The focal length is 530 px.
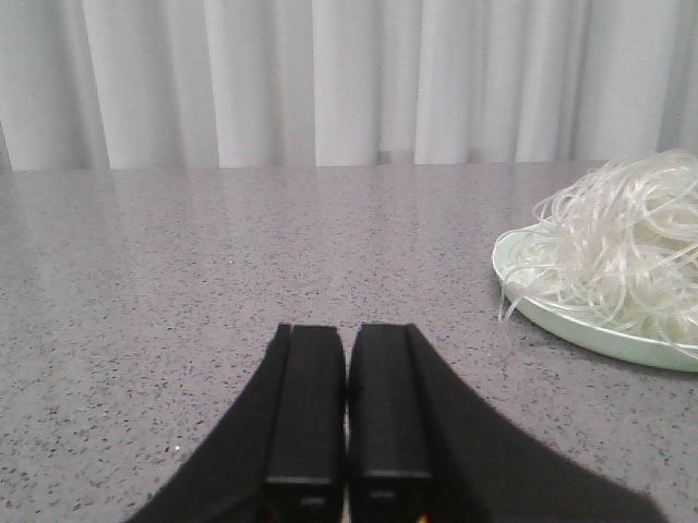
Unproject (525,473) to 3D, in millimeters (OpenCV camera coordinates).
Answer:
(21, 29, 66)

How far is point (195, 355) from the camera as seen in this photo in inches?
11.60

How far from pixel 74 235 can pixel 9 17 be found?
1.167 ft

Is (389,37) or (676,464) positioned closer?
(676,464)

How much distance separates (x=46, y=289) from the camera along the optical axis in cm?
38.3

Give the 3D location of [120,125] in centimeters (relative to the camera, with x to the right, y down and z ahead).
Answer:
(-30.1, -14.7, 70.7)

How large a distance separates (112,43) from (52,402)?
0.541m

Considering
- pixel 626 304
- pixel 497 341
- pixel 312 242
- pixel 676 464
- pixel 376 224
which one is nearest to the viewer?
pixel 676 464

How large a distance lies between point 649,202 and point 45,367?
33.7 cm

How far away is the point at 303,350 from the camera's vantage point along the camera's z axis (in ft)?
0.338

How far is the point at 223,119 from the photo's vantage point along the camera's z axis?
696mm

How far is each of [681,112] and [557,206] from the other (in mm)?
478

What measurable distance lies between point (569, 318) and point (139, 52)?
62.1cm

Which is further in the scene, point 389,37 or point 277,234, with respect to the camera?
point 389,37

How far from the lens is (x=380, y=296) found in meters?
0.351

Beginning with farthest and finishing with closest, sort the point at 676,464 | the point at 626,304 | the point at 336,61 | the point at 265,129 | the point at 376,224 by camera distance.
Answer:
the point at 265,129 > the point at 336,61 > the point at 376,224 > the point at 626,304 > the point at 676,464

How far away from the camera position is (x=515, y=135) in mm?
698

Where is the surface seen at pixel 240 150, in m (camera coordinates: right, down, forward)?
(-0.146, -0.116, 0.715)

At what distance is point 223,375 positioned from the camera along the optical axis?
276mm

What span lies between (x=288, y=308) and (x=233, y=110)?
427 mm

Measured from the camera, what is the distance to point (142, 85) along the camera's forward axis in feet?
2.294

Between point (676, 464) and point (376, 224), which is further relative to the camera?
point (376, 224)

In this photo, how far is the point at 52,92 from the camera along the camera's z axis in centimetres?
71.0
